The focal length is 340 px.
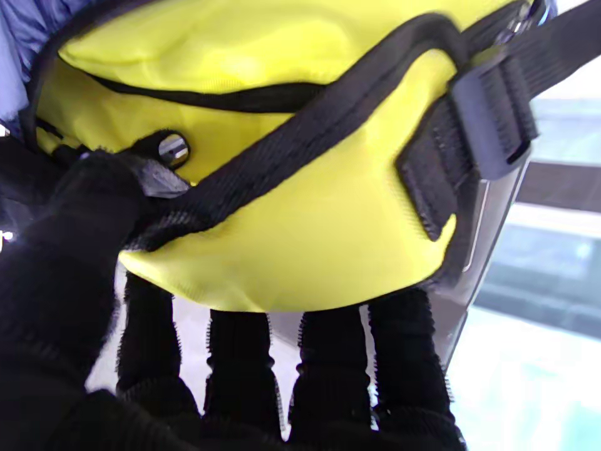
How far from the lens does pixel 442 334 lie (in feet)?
1.614

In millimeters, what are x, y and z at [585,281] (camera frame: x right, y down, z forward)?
(327, 65, 424)

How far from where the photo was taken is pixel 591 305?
0.419 m

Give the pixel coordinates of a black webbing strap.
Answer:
(306, 139)

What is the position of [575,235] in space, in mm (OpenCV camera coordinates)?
(321, 12, 431)

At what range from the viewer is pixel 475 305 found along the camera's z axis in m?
0.474

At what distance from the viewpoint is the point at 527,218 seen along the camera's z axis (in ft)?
1.492

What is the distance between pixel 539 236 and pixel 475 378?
7.83 inches

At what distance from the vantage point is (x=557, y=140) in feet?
1.463

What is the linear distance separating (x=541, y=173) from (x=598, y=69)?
4.70 inches

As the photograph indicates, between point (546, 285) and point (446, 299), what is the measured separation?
0.113m

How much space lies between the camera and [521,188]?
460 millimetres

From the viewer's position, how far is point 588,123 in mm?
433

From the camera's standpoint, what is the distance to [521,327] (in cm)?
44.8

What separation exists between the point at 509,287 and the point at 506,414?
16.1 centimetres
